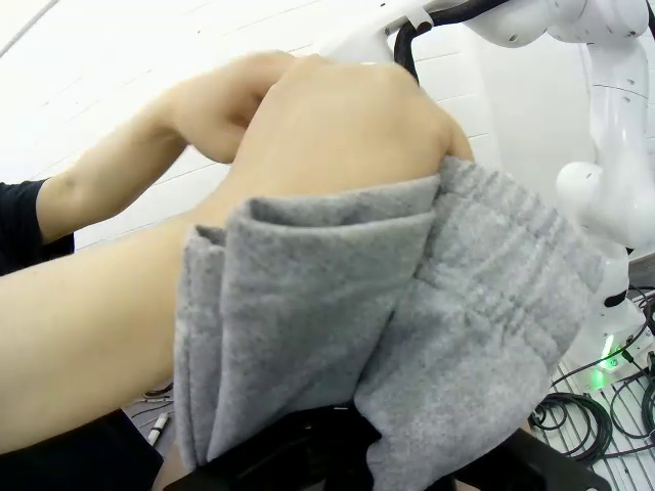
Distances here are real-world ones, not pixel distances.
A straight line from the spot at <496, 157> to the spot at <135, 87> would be 5.8 feet long.
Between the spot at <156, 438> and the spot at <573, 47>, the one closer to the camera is the spot at <573, 47>.
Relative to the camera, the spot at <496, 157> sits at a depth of 5.1 feet.
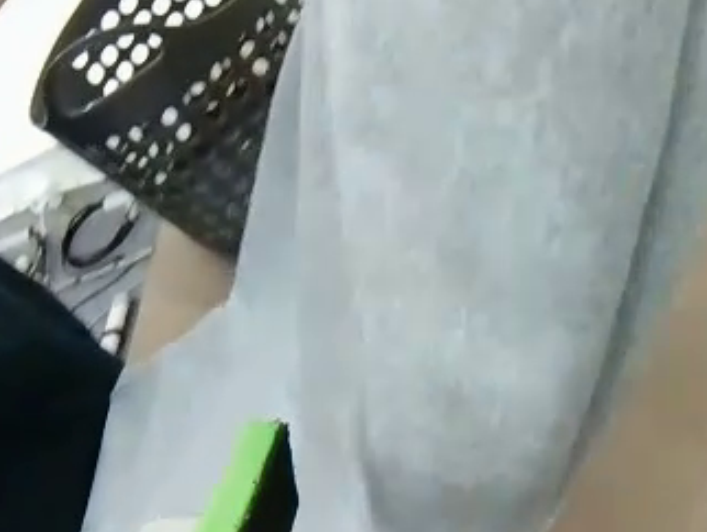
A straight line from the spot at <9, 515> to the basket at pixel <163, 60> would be 1.2 feet long.
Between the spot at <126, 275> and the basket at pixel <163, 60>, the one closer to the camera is the basket at pixel <163, 60>.
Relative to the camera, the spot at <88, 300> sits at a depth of 7.0 feet.
